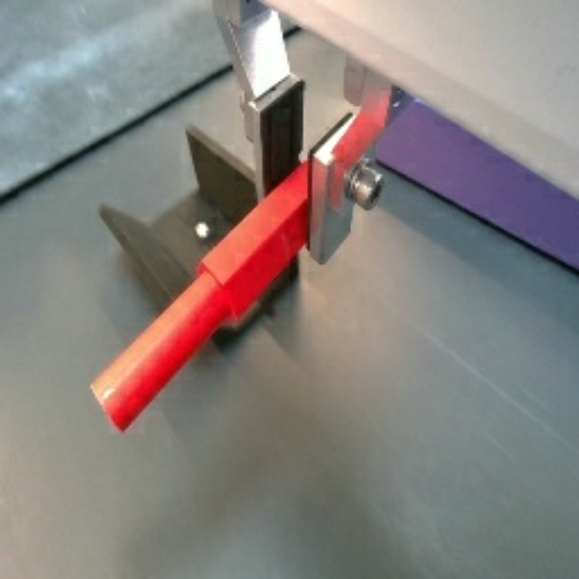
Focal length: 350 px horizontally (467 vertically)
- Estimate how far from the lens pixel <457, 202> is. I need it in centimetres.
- That's 26.7 cm.
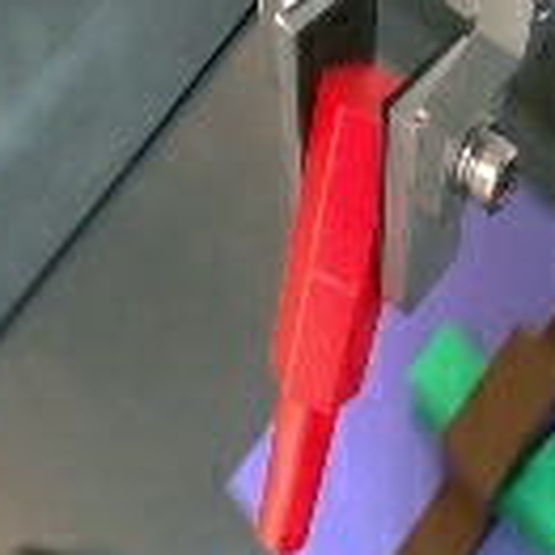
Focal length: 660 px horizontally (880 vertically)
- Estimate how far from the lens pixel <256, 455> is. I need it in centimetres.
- That's 40.5 cm.
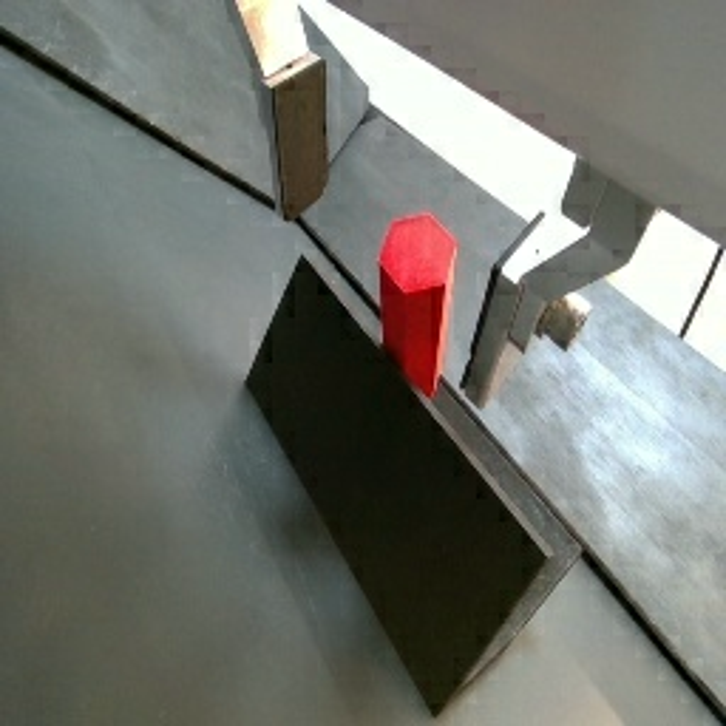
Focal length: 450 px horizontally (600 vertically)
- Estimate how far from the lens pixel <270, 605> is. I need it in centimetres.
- That's 11.6 cm.
